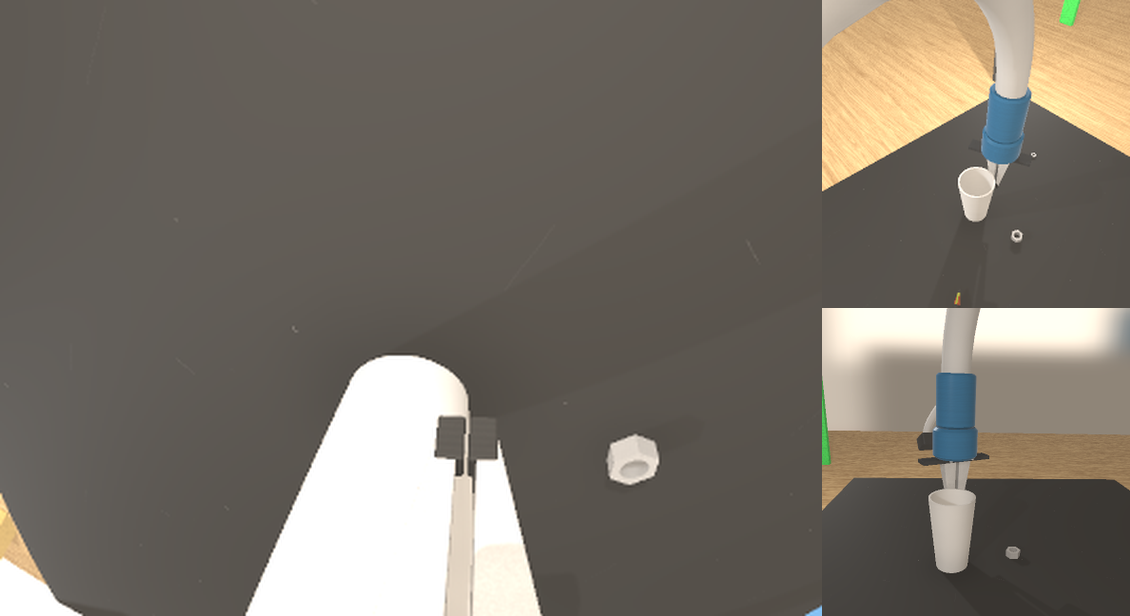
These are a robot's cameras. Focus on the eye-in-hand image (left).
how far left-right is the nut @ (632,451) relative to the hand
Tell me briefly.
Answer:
65 millimetres to the right, approximately.
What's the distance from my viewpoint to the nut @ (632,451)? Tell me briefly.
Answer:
The camera is 197 millimetres from the nut @ (632,451).
